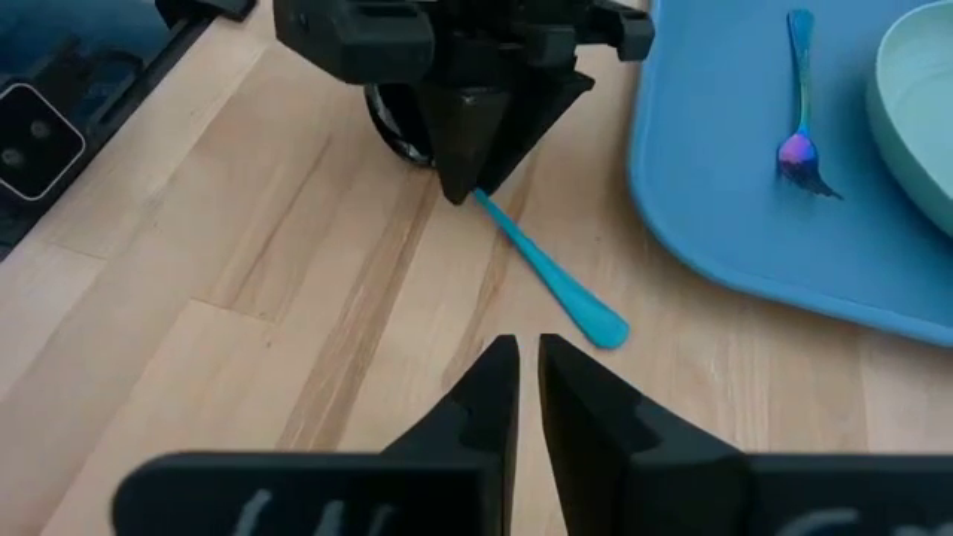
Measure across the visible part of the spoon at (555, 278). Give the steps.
Physical size ≈ 10.4 cm
Endpoints: (476, 199), (621, 344)
Apparent size = √((621 − 476)² + (344 − 199)²) = 205 px
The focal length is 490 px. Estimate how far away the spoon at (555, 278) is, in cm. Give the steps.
Distance = focal length × physical size / apparent size = 490 × 10.4 / 205 = 24.9 cm
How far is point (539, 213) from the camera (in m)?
0.258
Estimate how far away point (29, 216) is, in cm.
22.9
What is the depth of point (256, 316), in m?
0.219
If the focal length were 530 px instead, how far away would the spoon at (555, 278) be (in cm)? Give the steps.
Distance = focal length × physical size / apparent size = 530 × 10.4 / 205 = 26.9 cm
